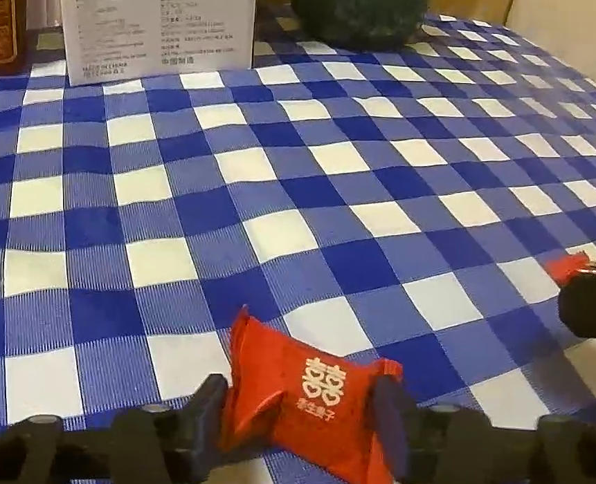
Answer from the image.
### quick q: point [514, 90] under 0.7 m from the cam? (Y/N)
Y.

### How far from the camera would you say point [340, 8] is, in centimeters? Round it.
Looks like 40 cm.

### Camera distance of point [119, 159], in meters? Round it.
Estimated at 0.26 m.

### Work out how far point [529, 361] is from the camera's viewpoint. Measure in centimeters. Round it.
Close to 20 cm.

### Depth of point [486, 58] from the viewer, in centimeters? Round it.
Roughly 48 cm from the viewpoint.

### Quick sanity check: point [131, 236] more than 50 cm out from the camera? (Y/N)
N.

